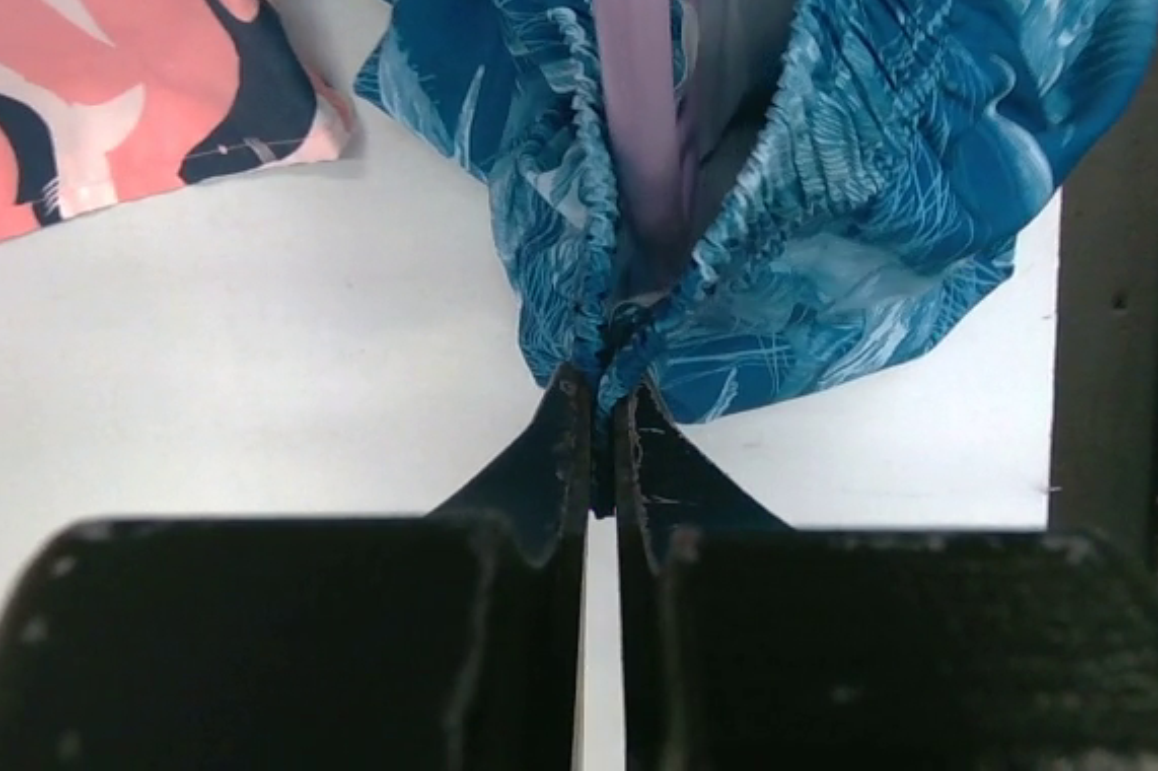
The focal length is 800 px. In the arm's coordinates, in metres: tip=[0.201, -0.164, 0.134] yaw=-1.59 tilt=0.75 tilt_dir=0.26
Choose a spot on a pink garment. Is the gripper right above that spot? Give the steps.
Pink garment: pixel (128, 61)
Where the gripper would land: (706, 277)
Gap right in the picture: about -0.214 m
Gap up in the picture: about 0.080 m
Picture right, in the arm's axes = (cos(yaw), sin(yaw)) = (cos(-1.59), sin(-1.59)) = (-0.019, -1.000)
Picture up, in the arm's axes = (-sin(yaw), cos(yaw)) = (1.000, -0.019)
Move = gap right * picture right + gap up * picture up = -0.214 * (-0.019, -1.000) + 0.080 * (1.000, -0.019) = (0.084, 0.212) m
Goal = tip + move = (0.201, -0.164) + (0.084, 0.212) = (0.285, 0.048) m
Length of the move = sqrt(0.084^2 + 0.212^2) = 0.228 m
Lined up (within 0.02 m)? 0.228 >= 0.02, so no
